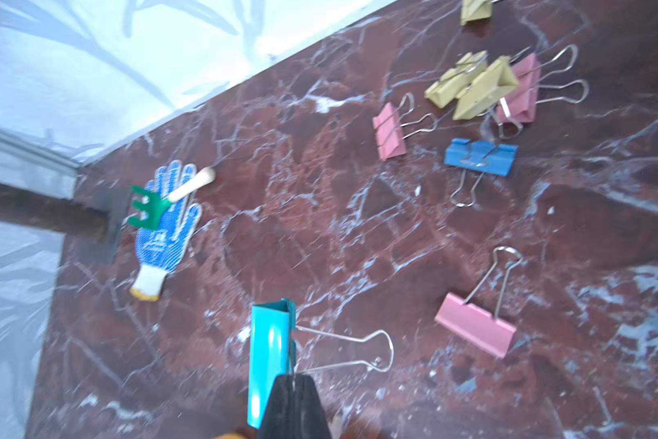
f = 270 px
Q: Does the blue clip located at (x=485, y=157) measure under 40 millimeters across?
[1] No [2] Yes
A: 2
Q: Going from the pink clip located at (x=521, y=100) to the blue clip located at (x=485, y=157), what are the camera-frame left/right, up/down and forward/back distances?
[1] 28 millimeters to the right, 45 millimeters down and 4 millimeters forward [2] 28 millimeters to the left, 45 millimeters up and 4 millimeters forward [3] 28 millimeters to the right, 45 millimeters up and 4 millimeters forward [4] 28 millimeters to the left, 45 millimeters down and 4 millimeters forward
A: 4
